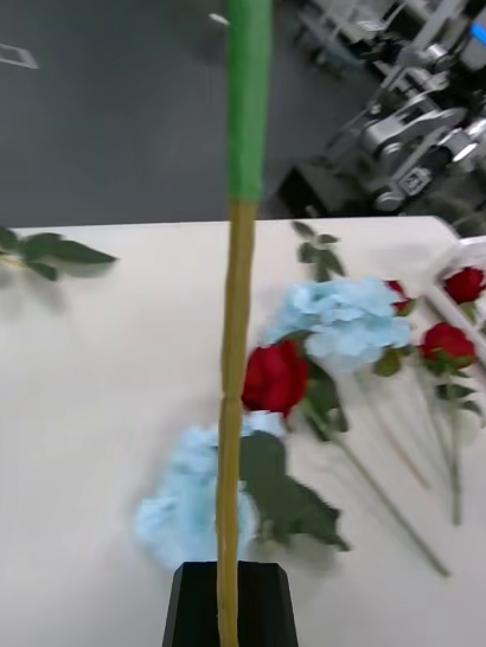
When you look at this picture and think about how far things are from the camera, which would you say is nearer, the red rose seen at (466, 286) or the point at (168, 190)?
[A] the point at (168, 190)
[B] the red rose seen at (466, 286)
B
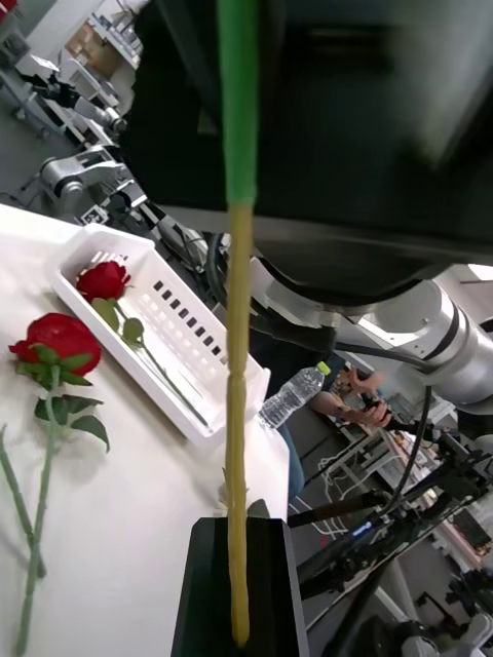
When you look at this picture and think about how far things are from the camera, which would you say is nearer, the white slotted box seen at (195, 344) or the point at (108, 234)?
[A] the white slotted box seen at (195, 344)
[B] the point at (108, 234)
B
